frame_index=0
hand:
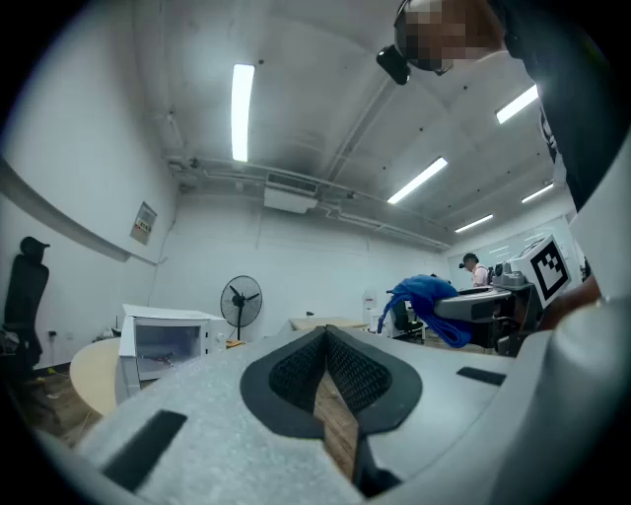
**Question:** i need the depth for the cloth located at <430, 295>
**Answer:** approx. 16 cm

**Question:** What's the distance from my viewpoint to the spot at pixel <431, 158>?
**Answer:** approx. 225 cm

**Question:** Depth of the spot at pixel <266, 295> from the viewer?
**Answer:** approx. 249 cm

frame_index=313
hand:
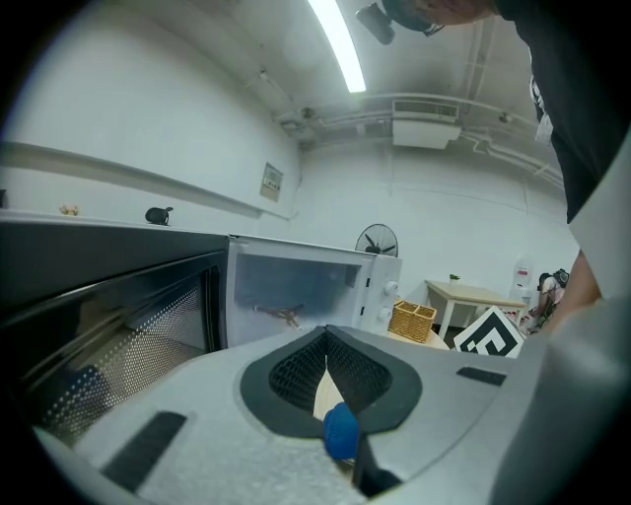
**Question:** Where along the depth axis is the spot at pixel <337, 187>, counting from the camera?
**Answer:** approx. 250 cm

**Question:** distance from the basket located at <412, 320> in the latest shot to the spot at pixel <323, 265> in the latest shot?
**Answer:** approx. 34 cm

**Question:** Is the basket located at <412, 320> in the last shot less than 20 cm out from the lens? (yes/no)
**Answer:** no

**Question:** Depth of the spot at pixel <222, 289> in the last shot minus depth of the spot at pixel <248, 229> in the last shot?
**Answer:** approx. -192 cm

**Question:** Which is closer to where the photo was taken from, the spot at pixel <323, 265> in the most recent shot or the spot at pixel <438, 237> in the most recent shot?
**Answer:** the spot at pixel <323, 265> in the most recent shot

